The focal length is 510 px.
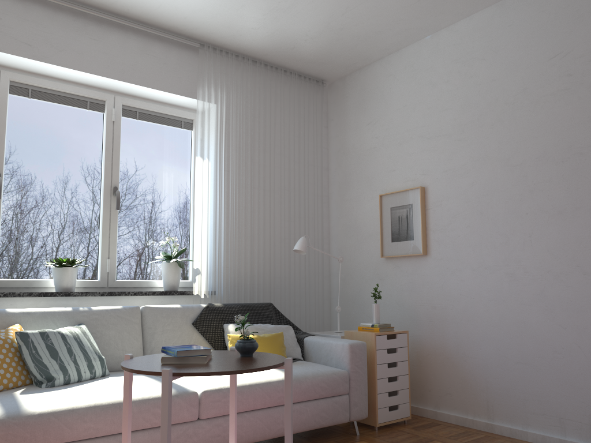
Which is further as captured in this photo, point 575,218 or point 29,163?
point 29,163

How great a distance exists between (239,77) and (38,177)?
1739 millimetres

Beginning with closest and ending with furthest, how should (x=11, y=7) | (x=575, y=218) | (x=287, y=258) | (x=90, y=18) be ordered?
(x=575, y=218), (x=11, y=7), (x=90, y=18), (x=287, y=258)

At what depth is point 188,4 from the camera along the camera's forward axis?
11.6 feet

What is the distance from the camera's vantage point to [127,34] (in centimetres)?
376

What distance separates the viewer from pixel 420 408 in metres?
3.81

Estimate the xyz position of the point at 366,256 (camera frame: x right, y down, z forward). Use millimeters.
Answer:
(606, 223, 4387)

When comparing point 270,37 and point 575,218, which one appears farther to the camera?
point 270,37

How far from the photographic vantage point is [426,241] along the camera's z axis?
389 cm

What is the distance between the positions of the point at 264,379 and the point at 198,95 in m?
2.27

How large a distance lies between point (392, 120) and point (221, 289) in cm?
197

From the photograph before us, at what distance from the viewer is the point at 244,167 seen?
4.17 metres

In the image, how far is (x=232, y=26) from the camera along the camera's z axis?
3.85m

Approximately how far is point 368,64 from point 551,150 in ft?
6.20

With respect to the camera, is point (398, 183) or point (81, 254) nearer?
point (81, 254)

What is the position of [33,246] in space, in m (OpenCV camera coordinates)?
(-1.78, 0.11, 3.47)

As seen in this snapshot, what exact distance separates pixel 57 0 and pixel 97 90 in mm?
643

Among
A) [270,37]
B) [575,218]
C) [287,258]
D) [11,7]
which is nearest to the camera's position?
[575,218]

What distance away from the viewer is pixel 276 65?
451 centimetres

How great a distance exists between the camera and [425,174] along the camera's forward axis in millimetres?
3943

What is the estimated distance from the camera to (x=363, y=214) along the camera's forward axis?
444cm

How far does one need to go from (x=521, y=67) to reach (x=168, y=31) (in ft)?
8.39

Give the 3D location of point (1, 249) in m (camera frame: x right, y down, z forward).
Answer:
(-1.93, 0.12, 3.36)
